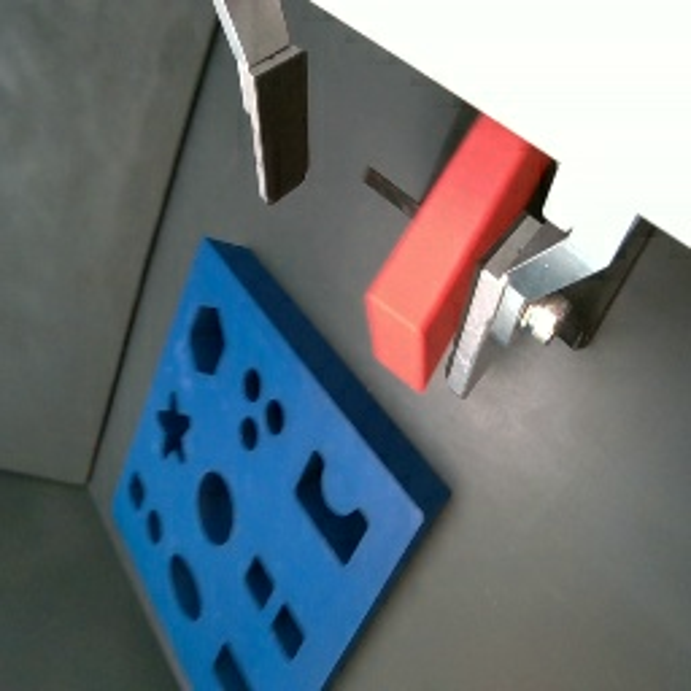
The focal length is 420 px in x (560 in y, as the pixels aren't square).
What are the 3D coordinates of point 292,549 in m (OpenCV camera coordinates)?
(-0.030, 0.101, 0.282)

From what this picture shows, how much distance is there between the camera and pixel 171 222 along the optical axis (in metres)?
0.432

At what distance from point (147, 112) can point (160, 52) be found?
4.2 centimetres

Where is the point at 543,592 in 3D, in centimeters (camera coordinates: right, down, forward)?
(12.0, 10.7, 24.4)

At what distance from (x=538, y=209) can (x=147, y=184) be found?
36.0 cm

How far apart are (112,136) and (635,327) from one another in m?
0.437

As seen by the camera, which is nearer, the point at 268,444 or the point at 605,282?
the point at 605,282

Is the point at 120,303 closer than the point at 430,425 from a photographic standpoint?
No

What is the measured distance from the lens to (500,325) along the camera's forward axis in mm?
109

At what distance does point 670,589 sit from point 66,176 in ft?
1.701

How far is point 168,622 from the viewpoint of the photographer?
13.99 inches

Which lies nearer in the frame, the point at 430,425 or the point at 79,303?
the point at 430,425

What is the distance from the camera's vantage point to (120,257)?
1.439ft

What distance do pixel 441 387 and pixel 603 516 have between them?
4.09 inches

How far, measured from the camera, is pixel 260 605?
0.985ft

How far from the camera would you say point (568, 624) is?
23.7cm

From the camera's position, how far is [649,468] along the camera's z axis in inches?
8.53

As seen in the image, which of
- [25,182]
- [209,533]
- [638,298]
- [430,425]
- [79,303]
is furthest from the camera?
[79,303]

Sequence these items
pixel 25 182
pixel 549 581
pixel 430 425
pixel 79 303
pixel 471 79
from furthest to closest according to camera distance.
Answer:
1. pixel 79 303
2. pixel 25 182
3. pixel 430 425
4. pixel 549 581
5. pixel 471 79

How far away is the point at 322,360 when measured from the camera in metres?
0.298

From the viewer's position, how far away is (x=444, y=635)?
0.276 metres

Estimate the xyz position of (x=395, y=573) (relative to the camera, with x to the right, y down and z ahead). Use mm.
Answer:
(36, 104, 259)

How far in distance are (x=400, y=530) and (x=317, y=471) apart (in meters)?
0.078
